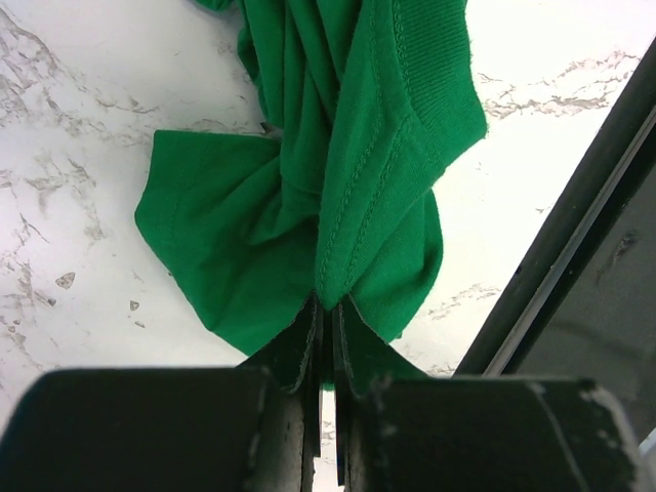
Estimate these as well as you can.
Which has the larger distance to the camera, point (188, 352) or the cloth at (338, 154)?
Point (188, 352).
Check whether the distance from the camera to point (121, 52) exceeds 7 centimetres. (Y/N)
Y.
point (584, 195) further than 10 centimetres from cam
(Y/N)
Y.
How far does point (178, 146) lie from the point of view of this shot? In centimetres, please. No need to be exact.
17 centimetres.
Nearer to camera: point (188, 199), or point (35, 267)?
Point (188, 199).
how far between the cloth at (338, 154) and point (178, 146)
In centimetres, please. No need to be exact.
8 centimetres.
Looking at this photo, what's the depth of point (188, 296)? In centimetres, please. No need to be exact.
18 centimetres.
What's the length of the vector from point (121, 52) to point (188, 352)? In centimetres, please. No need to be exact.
15 centimetres.
